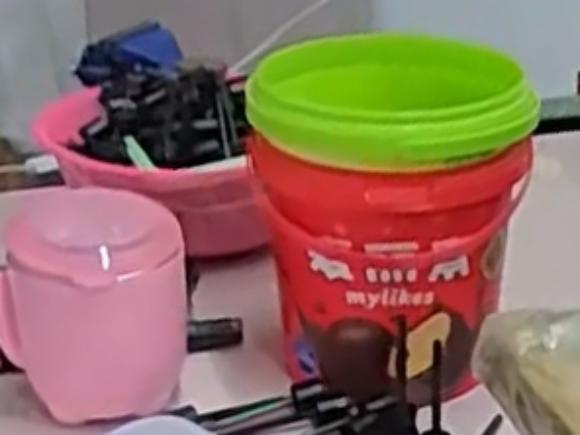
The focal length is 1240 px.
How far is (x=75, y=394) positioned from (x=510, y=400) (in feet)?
0.99

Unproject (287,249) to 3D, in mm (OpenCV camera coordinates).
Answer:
(-1, 15, 581)

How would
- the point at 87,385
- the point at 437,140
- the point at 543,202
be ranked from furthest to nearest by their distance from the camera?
the point at 543,202, the point at 87,385, the point at 437,140

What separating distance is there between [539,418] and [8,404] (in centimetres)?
33.9

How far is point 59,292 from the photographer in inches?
21.90

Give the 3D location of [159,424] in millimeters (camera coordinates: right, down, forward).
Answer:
(-56, 90, 548)

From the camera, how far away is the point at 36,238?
570mm

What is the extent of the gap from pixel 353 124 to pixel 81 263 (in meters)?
0.13

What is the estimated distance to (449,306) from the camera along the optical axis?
1.908ft

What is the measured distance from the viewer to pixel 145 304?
0.57 m

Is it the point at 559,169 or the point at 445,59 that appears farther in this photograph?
the point at 559,169

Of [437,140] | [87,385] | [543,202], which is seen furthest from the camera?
[543,202]

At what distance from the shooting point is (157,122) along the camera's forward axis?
76.9cm

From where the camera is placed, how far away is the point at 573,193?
0.87m

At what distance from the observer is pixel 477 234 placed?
0.57m

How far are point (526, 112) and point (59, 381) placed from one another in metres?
0.26

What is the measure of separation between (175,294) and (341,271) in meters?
0.08

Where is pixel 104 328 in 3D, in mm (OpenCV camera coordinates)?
(-85, 51, 583)

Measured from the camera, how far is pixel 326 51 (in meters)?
0.63

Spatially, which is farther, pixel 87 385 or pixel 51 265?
pixel 87 385

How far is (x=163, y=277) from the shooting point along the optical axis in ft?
1.87

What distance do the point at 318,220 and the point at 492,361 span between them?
0.19 meters
